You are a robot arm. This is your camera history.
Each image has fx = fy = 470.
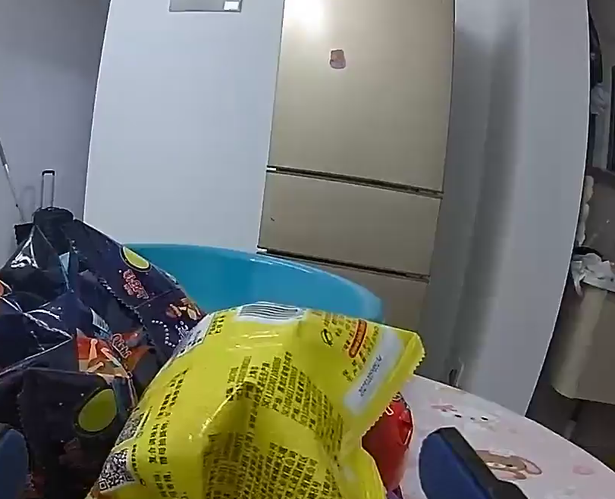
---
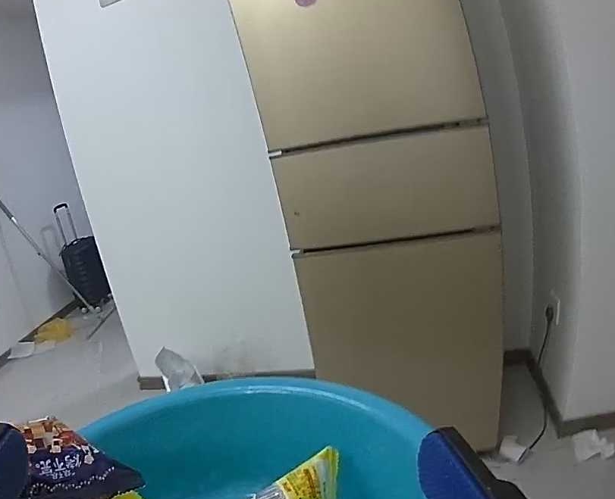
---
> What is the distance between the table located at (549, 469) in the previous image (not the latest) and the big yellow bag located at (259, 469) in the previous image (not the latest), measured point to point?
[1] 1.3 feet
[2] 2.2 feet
[1]
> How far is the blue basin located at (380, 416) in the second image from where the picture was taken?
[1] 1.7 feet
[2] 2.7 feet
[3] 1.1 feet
[3]
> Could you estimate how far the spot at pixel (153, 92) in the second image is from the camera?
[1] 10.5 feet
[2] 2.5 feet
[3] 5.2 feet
[3]
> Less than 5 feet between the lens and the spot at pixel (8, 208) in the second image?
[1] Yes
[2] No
[2]
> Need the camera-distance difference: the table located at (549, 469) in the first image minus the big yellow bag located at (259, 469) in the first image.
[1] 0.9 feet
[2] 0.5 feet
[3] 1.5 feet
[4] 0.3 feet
[1]
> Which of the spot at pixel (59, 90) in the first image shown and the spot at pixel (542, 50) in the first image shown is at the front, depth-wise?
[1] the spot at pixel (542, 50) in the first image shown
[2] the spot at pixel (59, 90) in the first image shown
[1]
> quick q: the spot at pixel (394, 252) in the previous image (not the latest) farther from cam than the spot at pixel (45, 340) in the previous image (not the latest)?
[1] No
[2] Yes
[2]
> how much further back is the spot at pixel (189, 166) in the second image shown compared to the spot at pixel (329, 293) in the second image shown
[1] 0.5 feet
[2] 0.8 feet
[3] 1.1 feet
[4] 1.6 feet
[4]
